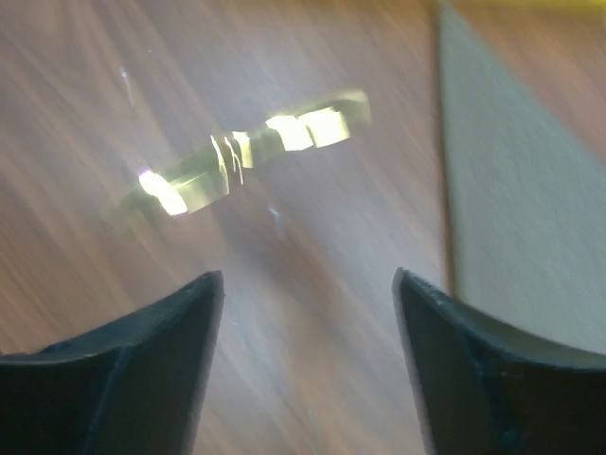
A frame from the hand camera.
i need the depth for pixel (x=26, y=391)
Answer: 0.050 m
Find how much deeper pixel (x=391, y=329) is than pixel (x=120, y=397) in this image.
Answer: 0.210 m
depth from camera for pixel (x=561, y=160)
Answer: 0.282 m
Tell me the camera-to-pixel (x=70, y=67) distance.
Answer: 0.276 m
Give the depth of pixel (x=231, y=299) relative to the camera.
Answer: 0.280 m
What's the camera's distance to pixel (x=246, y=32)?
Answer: 0.278 m
